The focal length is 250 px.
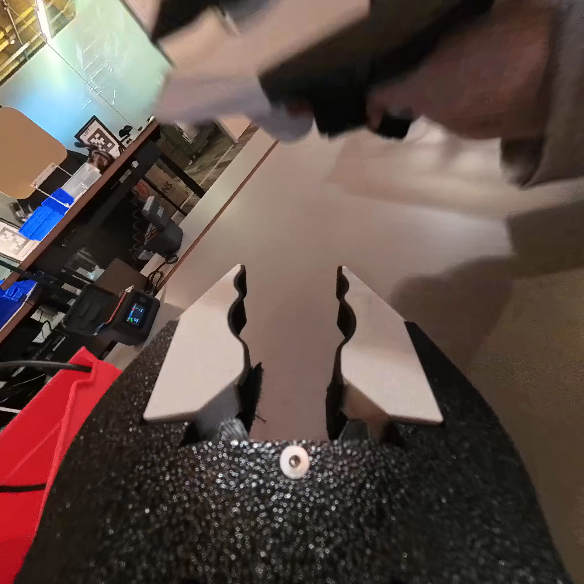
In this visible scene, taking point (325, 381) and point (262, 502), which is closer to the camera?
point (262, 502)

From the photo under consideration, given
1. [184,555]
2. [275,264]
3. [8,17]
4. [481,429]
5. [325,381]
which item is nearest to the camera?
[184,555]

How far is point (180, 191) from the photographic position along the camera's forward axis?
11.958 ft

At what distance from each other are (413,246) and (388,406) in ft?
0.516

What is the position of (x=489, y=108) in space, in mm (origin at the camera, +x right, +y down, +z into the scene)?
(87, -81, 108)

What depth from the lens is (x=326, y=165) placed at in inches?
13.14

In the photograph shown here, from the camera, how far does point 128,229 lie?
1.606 m

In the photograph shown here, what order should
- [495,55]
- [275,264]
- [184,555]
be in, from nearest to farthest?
[184,555]
[495,55]
[275,264]

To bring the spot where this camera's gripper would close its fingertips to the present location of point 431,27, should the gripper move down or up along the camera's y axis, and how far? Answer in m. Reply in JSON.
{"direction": "up", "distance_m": 0.062}

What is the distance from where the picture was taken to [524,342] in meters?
0.123

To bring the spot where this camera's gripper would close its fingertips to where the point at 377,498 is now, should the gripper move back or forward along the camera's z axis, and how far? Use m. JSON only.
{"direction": "back", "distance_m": 0.107}

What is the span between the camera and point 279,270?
271mm

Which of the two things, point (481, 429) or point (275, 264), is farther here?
point (275, 264)

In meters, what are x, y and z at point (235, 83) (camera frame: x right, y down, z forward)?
(-0.022, -0.080, 0.094)

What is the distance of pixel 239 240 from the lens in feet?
1.196

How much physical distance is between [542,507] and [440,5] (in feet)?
0.576

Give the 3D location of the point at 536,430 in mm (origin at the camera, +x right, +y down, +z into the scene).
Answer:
(106, 60, 106)

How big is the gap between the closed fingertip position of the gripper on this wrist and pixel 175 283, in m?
0.328

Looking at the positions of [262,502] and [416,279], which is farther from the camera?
[416,279]

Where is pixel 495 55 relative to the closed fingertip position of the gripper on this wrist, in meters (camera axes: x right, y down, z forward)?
(0.079, -0.077, -0.056)

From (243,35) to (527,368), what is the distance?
0.616 feet

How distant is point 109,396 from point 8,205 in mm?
3843

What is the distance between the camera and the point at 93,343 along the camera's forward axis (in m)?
0.483

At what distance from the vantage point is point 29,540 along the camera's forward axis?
0.220 meters

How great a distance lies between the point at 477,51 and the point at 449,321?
126 mm

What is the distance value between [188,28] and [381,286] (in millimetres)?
185

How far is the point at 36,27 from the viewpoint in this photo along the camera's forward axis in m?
2.400
